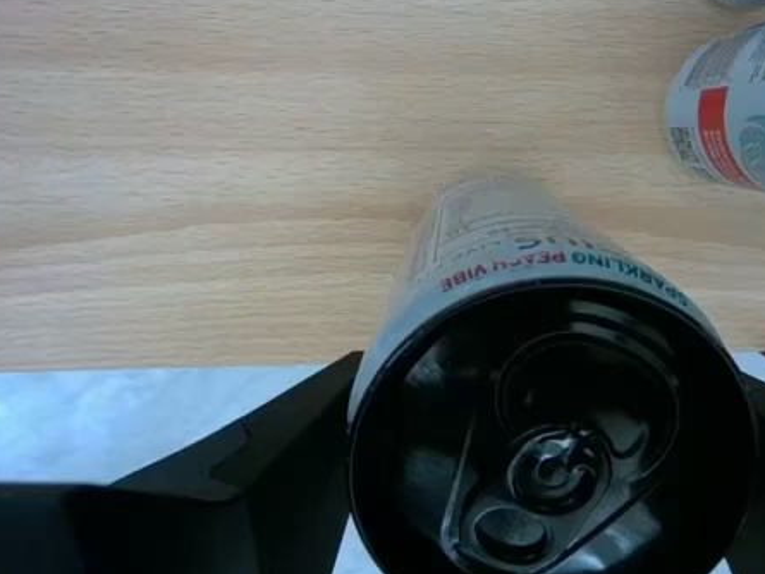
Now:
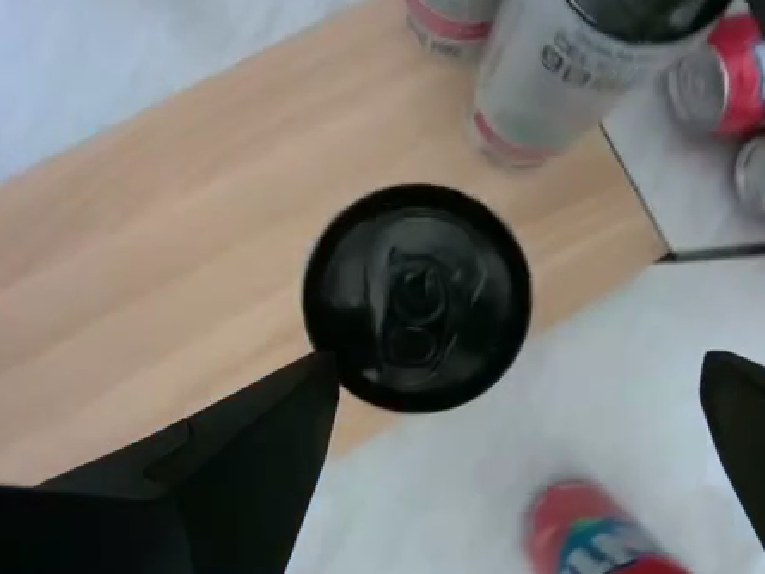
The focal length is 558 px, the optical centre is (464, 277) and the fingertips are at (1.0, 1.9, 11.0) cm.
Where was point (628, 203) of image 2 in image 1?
out of view
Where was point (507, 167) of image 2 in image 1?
[691, 165]
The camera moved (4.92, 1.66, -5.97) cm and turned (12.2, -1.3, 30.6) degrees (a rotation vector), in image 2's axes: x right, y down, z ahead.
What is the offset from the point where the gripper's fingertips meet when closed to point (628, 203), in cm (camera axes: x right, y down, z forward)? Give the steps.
In image 1: out of view, so can't triangulate
Depth by eye ≈ 30.1 cm
Right of the camera = (x - centre x) * depth / focal length = (628 - 464) * 30.1 / 558 = 8.8 cm
Down from the camera = (y - centre y) * depth / focal length = (203 - 277) * 30.1 / 558 = -4.0 cm
From the fingertips = (right, down, depth) - fingertips = (8.8, -4.0, 30.1) - (1.0, 1.9, 11.0) = (7.8, -5.9, 19.1) cm
Between the fingers? no
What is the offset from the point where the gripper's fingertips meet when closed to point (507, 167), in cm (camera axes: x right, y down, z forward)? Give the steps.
In image 1: (691, 165)
Lens distortion: small
With the camera's turn undone = (691, 165) rotated by (-12.2, 1.3, -30.6) degrees = (640, 180)
Parallax in x = 640 - 507 = 133 px
Pixels from centre = 640 - 464 = 176 px
Depth = (focal length * move right - pixels from centre * move ahead) / parallax = (558 * 4.92 - 176 * (-5.97)) / 133 = (2745.36 - (-1050.72)) / 133 = 3796.08 / 133 = 28.5 cm
Right of the camera = (x - centre x) * depth / focal length = (507 - 464) * 28.5 / 558 = 2.2 cm
Down from the camera = (y - centre y) * depth / focal length = (167 - 277) * 28.5 / 558 = -5.6 cm
From the fingertips = (right, down, depth) - fingertips = (2.2, -5.6, 28.5) - (1.0, 1.9, 11.0) = (1.2, -7.5, 17.5) cm
Between the fingers? no
